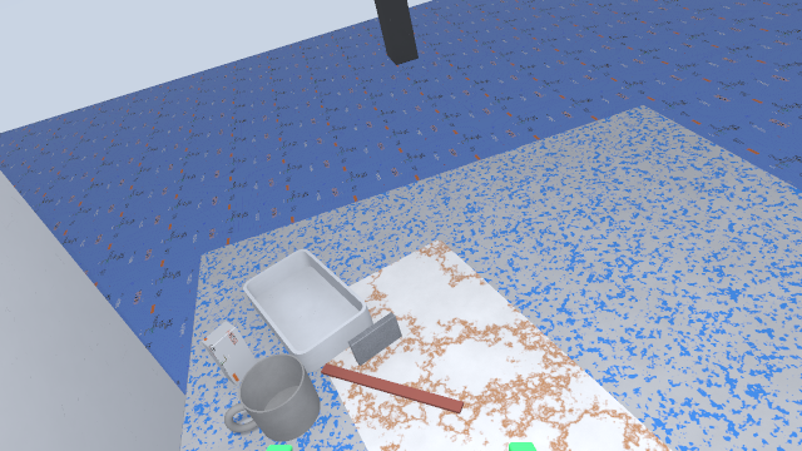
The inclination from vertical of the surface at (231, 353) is 0°.
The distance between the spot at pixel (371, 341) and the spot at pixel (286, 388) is 131 mm.
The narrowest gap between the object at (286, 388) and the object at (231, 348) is 60 mm.
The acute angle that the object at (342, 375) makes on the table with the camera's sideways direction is 25°.
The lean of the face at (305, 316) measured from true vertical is 90°.
